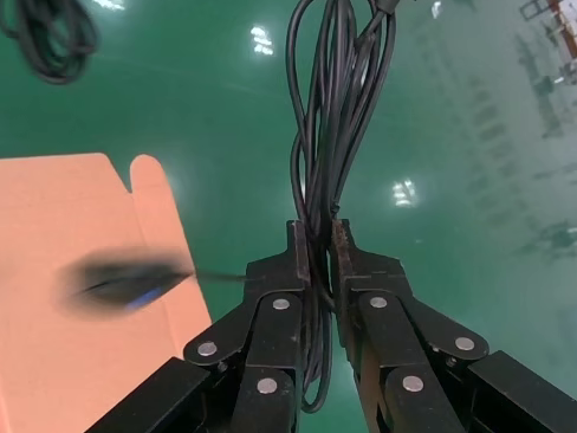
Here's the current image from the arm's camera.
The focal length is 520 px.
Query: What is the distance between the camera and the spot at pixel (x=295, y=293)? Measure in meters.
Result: 0.12
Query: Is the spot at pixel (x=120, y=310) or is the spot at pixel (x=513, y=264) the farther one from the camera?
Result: spot at pixel (x=513, y=264)
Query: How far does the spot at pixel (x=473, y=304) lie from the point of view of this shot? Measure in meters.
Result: 1.21
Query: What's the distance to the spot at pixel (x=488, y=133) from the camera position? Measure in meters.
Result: 1.75
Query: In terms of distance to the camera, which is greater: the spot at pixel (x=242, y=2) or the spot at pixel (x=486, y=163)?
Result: spot at pixel (x=486, y=163)
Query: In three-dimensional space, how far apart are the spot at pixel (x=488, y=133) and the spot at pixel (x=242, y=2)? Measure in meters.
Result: 1.10
